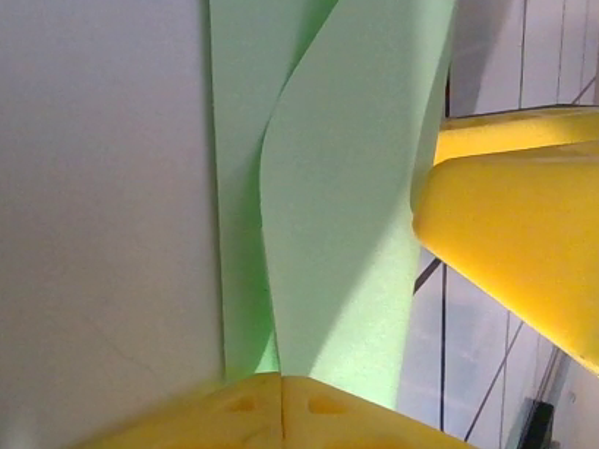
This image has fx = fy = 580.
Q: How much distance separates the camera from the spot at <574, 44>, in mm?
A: 373 millimeters.
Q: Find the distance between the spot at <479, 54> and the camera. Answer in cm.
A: 19.6 centimeters.
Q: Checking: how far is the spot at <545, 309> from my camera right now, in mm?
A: 92 millimeters.
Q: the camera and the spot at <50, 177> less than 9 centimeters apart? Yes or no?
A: Yes.
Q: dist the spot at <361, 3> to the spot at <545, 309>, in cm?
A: 6.1 centimeters.
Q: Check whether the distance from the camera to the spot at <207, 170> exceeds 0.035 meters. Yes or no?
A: Yes.
